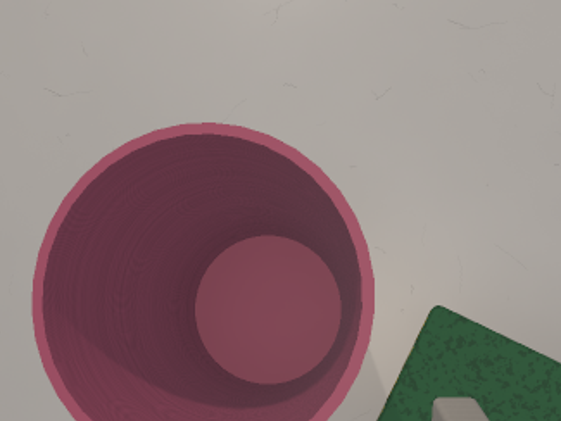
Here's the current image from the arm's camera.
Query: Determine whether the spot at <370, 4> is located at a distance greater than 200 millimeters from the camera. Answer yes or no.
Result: yes
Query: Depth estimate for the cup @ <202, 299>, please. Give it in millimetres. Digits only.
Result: 316
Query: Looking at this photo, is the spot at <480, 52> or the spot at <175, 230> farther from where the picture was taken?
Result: spot at <480, 52>
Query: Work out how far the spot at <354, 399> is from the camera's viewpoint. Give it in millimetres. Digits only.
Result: 306
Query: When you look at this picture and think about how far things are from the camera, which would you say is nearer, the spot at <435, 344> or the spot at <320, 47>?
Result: spot at <435, 344>
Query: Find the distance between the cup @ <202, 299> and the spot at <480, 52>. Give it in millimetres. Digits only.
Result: 143
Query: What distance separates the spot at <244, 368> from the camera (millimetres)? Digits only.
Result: 310
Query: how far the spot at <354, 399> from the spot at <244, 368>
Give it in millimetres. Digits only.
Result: 43
